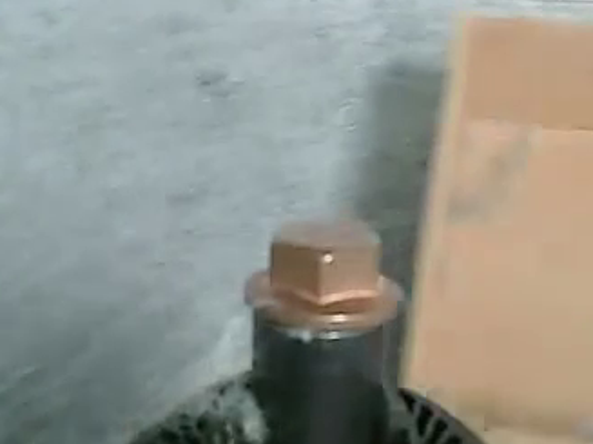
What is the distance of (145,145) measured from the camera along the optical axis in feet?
1.137

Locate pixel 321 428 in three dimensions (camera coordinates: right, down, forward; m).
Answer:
(0.003, 0.027, 0.107)

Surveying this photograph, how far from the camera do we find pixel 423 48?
0.381 metres

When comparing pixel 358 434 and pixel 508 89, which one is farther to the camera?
pixel 508 89

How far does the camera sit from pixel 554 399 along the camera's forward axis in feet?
0.843

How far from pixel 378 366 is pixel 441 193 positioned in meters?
0.147

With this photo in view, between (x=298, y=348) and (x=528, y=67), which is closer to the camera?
(x=298, y=348)

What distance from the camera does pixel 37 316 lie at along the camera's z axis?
0.954 ft

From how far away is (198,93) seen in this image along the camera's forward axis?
1.206 ft

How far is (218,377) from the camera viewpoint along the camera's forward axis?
0.271 m

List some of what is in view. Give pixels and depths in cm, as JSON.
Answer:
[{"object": "copper bolt", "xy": [325, 270], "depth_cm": 10.4}, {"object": "black sleeve", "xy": [312, 443], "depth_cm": 10.7}]

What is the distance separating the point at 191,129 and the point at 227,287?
0.087 m

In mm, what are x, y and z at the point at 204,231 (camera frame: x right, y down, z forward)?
(-35, 4, 314)

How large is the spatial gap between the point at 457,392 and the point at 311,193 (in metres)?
0.104

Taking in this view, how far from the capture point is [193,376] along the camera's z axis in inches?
10.70

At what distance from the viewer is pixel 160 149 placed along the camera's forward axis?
0.344 metres

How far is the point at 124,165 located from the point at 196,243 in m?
0.054
